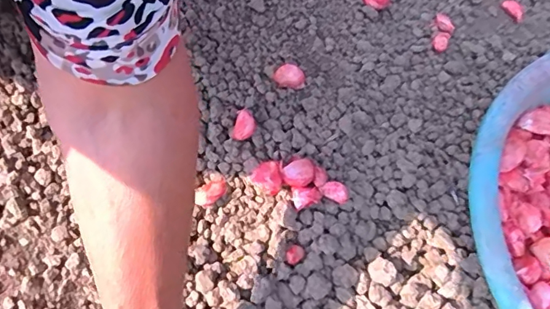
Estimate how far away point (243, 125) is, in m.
0.47
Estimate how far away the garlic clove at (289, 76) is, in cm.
50.6
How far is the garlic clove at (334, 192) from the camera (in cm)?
45.5
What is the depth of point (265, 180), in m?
0.44
